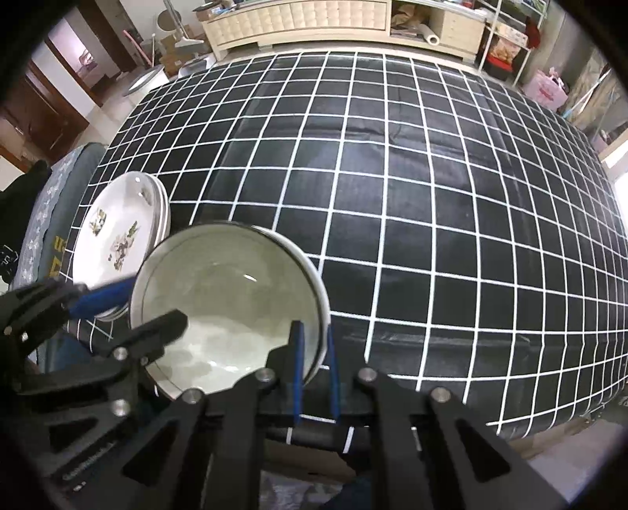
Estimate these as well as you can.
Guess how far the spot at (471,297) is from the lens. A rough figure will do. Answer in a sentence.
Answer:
The depth is 19 centimetres.
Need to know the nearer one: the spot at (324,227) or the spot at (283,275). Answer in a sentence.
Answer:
The spot at (283,275) is closer to the camera.
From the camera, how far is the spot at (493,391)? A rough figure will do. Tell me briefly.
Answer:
About 16 centimetres from the camera.
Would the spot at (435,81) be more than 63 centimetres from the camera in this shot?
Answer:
no
